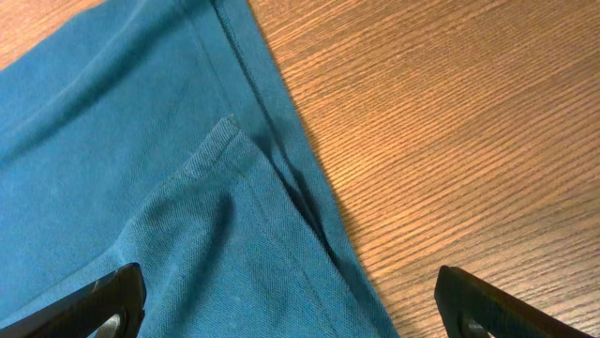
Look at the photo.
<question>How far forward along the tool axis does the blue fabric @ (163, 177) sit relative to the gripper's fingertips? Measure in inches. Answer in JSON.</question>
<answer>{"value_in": 4.1}</answer>
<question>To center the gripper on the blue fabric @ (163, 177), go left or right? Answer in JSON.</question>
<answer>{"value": "left"}</answer>
